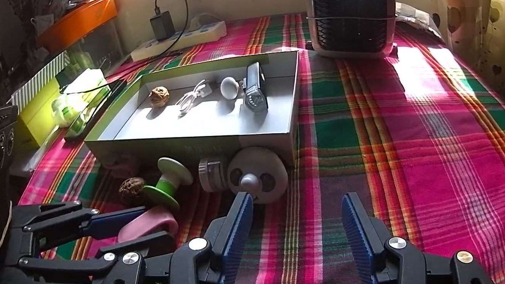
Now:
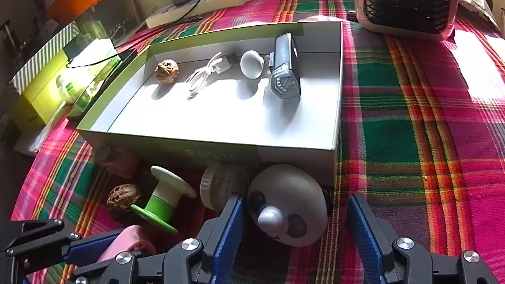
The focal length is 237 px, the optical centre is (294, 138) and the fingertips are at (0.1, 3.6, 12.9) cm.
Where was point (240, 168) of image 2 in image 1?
[224, 157]
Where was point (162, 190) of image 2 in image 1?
[168, 175]
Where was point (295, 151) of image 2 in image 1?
[262, 137]
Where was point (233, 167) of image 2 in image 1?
[220, 157]
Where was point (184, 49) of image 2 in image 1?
[172, 78]
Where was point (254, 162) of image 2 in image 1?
[234, 149]
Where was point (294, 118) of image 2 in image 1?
[263, 124]
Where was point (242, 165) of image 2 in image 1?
[226, 155]
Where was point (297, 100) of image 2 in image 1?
[265, 112]
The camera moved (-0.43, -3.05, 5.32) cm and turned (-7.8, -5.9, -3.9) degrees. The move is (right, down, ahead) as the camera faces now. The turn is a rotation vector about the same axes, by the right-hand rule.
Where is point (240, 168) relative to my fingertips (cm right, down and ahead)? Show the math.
In image 1: (224, 157)
Lens distortion: small
Corrected for the turn = (224, 157) rotated by (7.8, 5.9, 3.9) degrees = (250, 121)
Disparity in y = 121 - 168 = -47 px
Pixels from centre = 121 - 138 = -17 px
Depth = (focal length * move down - pixels from centre * move ahead) / disparity = (237 * (-3.05) - (-17) * 5.32) / (-47) = (-722.85 - (-90.44)) / (-47) = -632.41 / (-47) = 13.5 cm
Right of the camera = (x - centre x) * depth / focal length = (240 - 294) * 13.5 / 237 = -3.1 cm
Down from the camera = (y - centre y) * depth / focal length = (168 - 138) * 13.5 / 237 = 1.7 cm
From the fingertips = (right, down, depth) - fingertips = (-3.1, 1.7, 13.5) - (0.1, 3.6, 12.9) = (-3.2, -1.9, 0.6) cm
Between the fingers? maybe
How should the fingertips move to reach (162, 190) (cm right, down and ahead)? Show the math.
In image 1: (168, 175)
Lens distortion: significant, but it mostly cancels in the depth
Corrected for the turn = (168, 175) rotated by (7.8, 5.9, 3.9) degrees = (198, 134)
Disparity in y = 134 - 190 = -56 px
Pixels from centre = 134 - 138 = -4 px
Depth = (focal length * move down - pixels from centre * move ahead) / disparity = (237 * (-3.05) - (-4) * 5.32) / (-56) = (-722.85 - (-21.28)) / (-56) = -701.57 / (-56) = 12.5 cm
Right of the camera ≈ -8.0 cm
Down from the camera ≈ 3.1 cm
From the fingertips = (right, down, depth) - fingertips = (-8.0, 3.1, 12.5) - (0.1, 3.6, 12.9) = (-8.1, -0.5, -0.4) cm
Between the fingers? no
